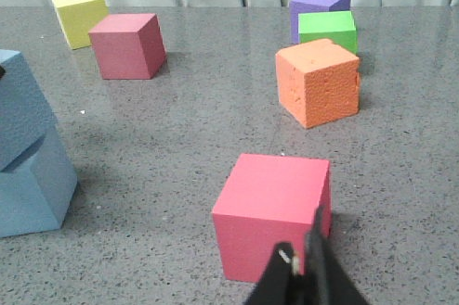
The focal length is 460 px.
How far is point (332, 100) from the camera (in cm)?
44.0
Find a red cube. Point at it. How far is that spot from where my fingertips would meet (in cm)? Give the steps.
Where the fingertips would meet: pixel (305, 275), depth ≈ 11.7 cm
Red cube: pixel (127, 45), depth ≈ 52.9 cm
Forward = object depth - fingertip depth = 52.9 - 11.7 = 41.2 cm
Right of the fingertips ≈ -19.3 cm
Down from the fingertips ≈ -15.2 cm
Total distance = sqrt(forward^2 + right^2 + down^2) = sqrt(41.2^2 + (-19.3)^2 + (-15.2)^2) = 48.0 cm
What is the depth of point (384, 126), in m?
0.441
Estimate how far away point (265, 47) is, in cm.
61.3
